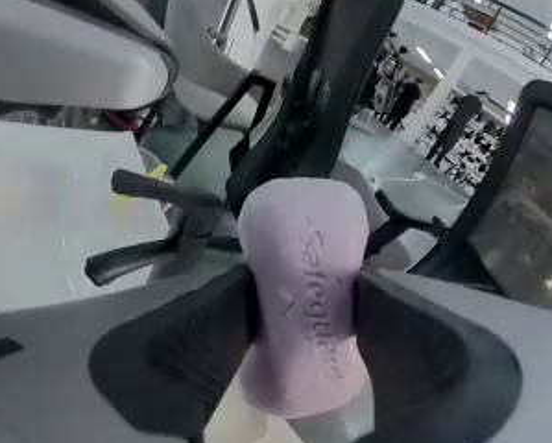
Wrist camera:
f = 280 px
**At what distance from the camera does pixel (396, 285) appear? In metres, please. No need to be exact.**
Around 0.09 m.

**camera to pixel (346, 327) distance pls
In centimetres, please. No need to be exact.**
10 cm or so.

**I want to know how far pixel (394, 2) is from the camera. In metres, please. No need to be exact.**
Roughly 0.31 m.

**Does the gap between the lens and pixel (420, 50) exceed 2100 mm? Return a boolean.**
true

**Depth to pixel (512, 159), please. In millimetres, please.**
Roughly 345 mm.

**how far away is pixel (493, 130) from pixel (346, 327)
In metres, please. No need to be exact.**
My estimate is 5.40 m.

